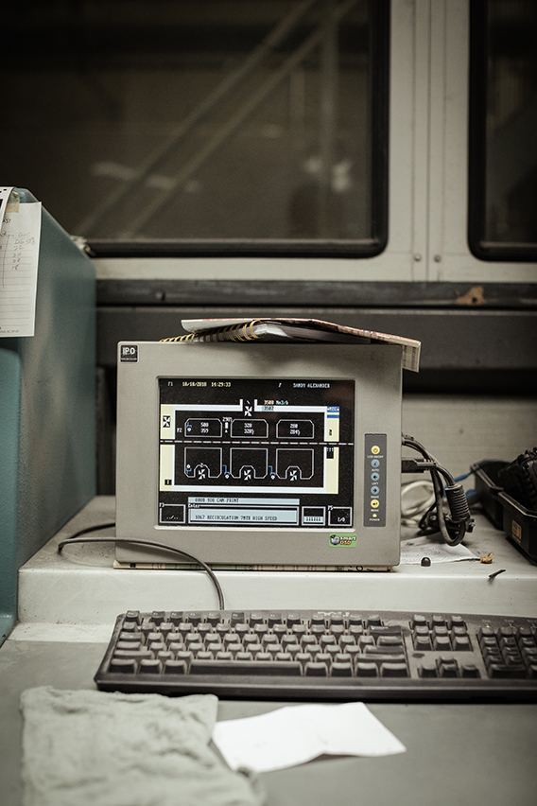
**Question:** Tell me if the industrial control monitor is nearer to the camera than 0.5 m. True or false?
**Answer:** false

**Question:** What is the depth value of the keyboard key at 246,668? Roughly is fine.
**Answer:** approx. 0.76 m

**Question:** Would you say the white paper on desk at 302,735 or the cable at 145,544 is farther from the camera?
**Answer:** the cable

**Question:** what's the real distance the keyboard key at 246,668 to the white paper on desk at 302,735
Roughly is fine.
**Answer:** approx. 0.09 m

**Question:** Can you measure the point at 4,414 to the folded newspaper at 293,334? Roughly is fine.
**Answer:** approx. 0.34 m

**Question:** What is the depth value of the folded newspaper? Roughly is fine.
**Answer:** approx. 0.88 m

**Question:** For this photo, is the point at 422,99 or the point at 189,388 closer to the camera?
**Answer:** the point at 189,388

